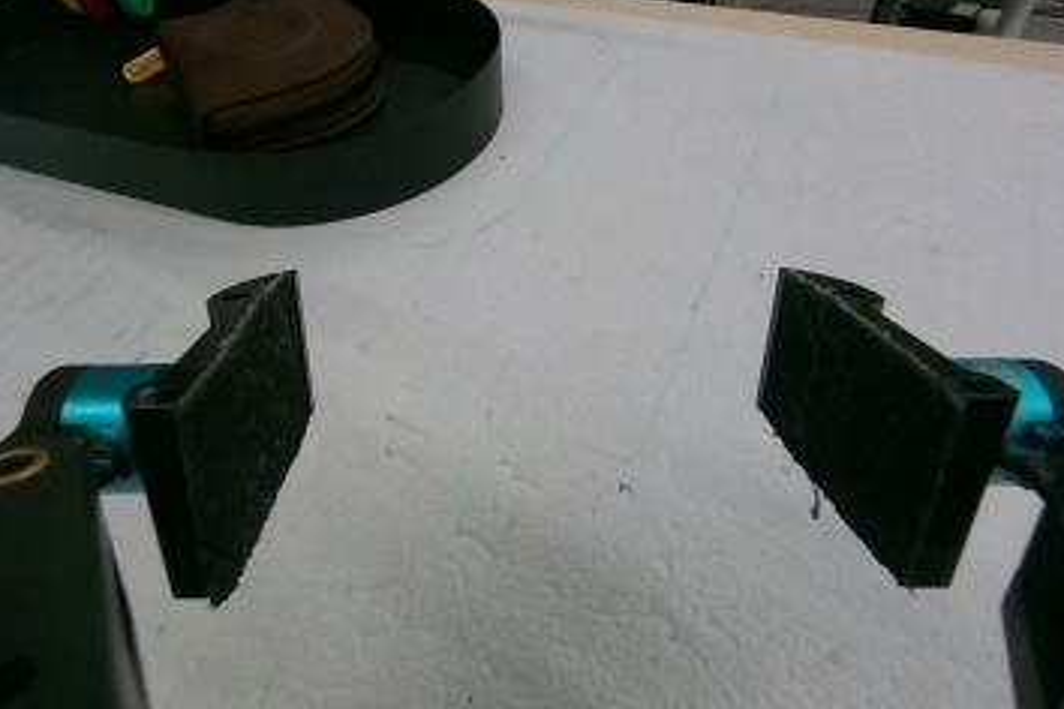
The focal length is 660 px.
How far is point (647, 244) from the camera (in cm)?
21.5
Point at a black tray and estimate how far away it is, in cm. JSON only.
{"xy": [7, 67], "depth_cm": 34.8}
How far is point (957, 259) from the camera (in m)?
0.199
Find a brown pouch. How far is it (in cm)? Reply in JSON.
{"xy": [275, 55], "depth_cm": 26.4}
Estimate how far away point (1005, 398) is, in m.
0.069
